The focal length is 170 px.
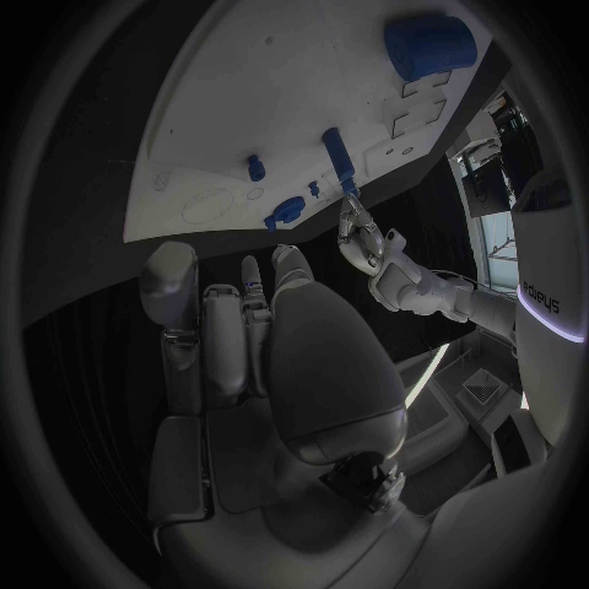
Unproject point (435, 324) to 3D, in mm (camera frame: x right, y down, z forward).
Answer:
(1157, 197, 1014)

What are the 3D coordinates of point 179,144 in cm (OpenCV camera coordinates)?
(-6.5, -7.0, 6.7)

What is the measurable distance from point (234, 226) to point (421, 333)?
146.1 cm

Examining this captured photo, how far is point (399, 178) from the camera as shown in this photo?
359 mm

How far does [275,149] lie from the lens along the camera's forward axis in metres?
0.115

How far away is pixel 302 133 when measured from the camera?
0.355ft

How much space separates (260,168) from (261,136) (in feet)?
0.066

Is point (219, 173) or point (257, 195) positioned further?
point (257, 195)

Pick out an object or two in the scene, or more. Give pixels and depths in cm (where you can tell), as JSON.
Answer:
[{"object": "board", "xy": [284, 86]}, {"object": "cylinder", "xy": [431, 46]}, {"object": "knob", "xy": [287, 209], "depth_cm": 25.6}, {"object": "peg", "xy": [334, 150], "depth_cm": 11.7}]

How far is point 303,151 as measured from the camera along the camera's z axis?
0.436 ft

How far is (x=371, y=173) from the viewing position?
0.874ft

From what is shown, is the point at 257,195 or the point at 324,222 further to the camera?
the point at 324,222

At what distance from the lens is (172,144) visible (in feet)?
0.210

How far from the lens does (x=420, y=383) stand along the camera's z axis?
1500mm

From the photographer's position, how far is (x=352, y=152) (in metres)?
0.181

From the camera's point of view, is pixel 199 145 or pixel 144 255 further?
pixel 144 255

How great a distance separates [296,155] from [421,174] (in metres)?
0.559

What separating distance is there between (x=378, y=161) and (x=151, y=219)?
1.060ft
